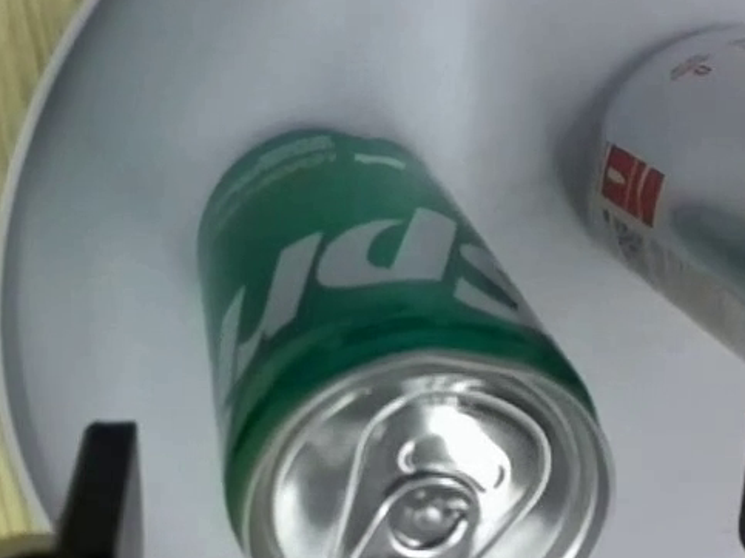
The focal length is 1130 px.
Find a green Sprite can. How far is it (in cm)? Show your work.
Position in the image: (417, 472)
Opposite edges: (227, 500), (517, 293)
Span in pixels = sqrt((517 - 227)^2 + (500 - 293)^2) = 356 px
Actual span ≈ 5.3 cm
Depth = focal length * actual span / span in pixels = 1130 * 5.3 / 356 = 16.8 cm
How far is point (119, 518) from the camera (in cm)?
13.0
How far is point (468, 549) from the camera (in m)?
0.17
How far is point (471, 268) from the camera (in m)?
0.17
